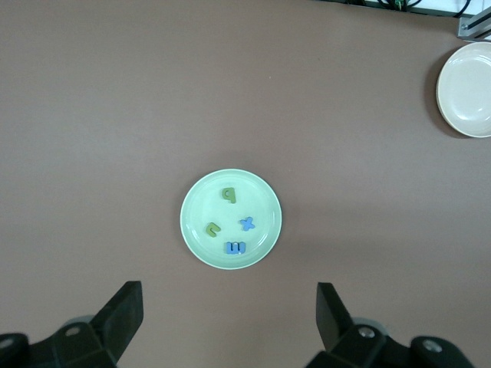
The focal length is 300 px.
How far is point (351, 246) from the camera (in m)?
0.64
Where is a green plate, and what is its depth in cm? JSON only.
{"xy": [261, 199], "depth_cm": 61.0}
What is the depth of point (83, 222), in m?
0.58
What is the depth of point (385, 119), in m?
0.63
